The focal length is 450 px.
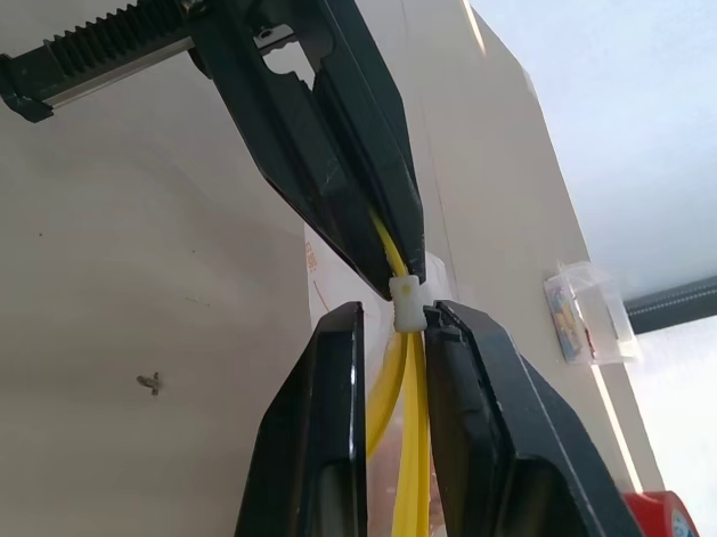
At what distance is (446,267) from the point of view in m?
0.312

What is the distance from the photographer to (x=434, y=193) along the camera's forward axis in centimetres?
33.7

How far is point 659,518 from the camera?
0.363 meters

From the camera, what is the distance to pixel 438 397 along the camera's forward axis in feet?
0.250

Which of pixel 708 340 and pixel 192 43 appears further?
pixel 708 340

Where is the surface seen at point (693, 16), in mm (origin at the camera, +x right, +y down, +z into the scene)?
(556, -418, 744)

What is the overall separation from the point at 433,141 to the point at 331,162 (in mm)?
291

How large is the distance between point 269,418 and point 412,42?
0.411 m

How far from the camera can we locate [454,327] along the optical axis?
0.082 metres

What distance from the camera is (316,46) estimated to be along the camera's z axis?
98 mm

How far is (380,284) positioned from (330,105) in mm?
42

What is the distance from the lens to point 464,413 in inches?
2.48

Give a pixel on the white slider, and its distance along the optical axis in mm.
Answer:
(406, 302), 91 mm

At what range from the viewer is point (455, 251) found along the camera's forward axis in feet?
1.084

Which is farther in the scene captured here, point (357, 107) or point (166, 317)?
point (166, 317)

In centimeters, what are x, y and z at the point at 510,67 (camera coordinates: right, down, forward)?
(22.9, -30.3, 67.6)

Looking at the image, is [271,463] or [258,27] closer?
[271,463]

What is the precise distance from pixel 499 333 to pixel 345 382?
0.092ft
